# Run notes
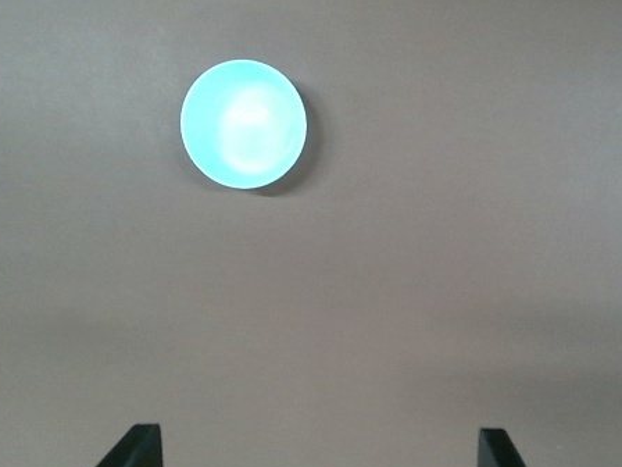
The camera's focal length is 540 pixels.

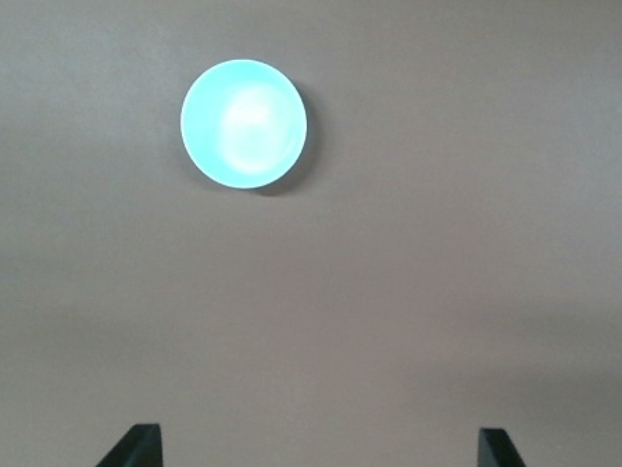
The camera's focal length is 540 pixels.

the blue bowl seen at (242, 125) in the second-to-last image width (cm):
12.1
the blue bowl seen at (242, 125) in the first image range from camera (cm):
54.4
